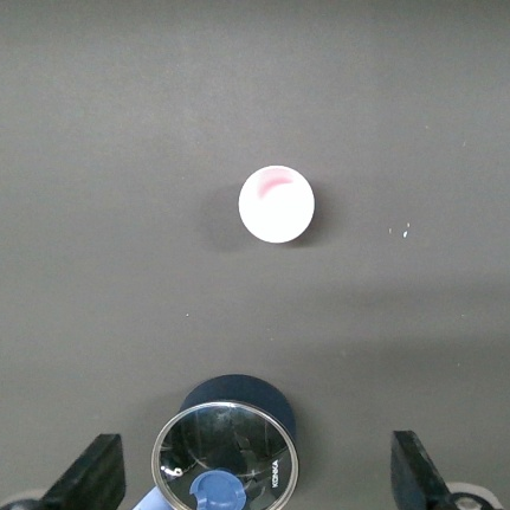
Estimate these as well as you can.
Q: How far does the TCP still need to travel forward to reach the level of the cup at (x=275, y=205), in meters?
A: Roughly 0.361 meters ahead of the tips.
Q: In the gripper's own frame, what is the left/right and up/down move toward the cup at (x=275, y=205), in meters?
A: The gripper should go 0.005 meters left and 0.125 meters up.
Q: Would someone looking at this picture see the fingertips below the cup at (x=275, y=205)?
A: Yes.
